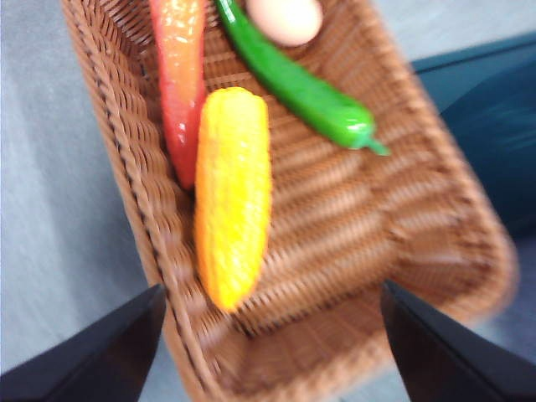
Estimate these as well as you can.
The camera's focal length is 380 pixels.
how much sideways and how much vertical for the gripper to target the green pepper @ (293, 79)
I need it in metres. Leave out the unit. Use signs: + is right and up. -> (+0.013, +0.057)
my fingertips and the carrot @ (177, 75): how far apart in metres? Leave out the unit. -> 0.179
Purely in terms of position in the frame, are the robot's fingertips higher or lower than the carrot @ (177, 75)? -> lower
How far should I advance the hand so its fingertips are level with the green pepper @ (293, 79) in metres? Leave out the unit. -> 0.183
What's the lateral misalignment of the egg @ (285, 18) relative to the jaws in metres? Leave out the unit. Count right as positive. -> +0.007
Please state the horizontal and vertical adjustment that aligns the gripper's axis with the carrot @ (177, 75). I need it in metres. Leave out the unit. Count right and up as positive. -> (-0.064, +0.061)
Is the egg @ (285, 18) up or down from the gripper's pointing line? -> up
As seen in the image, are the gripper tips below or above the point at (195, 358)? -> above
